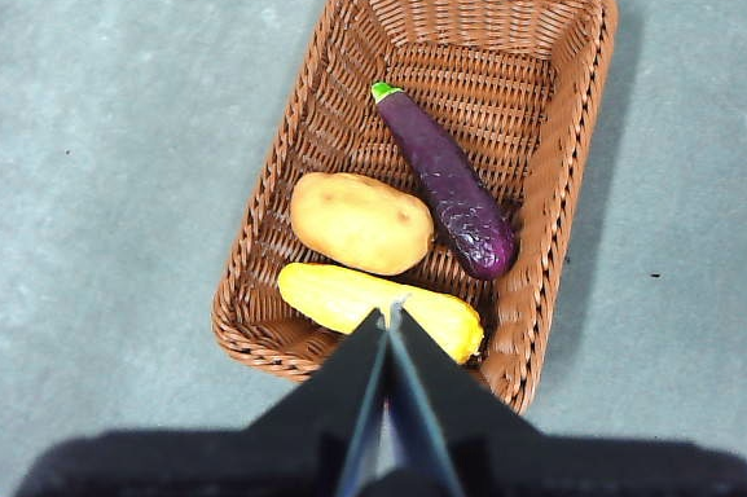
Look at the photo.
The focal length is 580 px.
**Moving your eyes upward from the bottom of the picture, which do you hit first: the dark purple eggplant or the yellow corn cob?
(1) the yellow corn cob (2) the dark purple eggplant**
1

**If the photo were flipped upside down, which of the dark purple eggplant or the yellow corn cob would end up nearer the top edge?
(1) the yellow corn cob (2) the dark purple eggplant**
1

